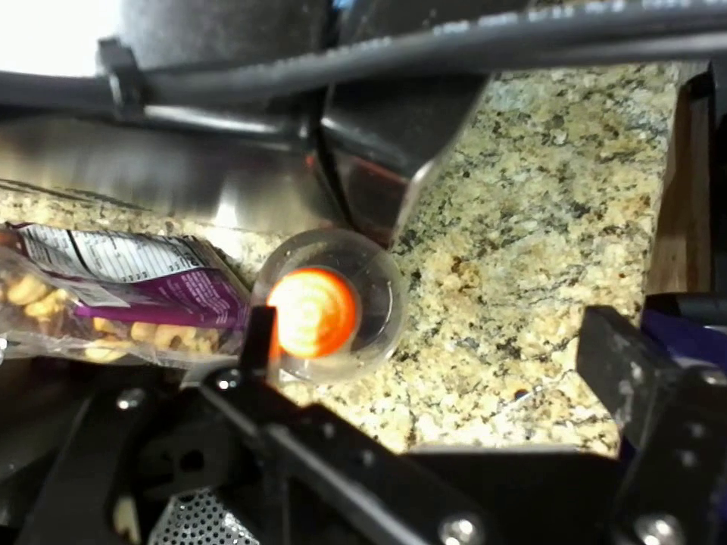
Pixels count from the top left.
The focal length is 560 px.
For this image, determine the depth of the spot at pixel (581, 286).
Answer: ~15.7 in
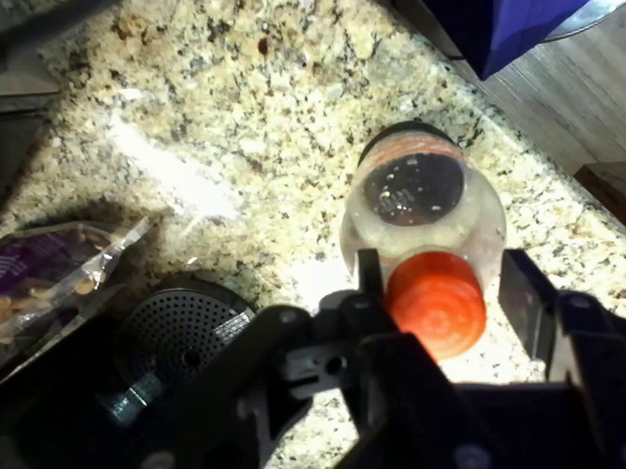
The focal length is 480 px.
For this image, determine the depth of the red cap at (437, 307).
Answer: ~5.5 in
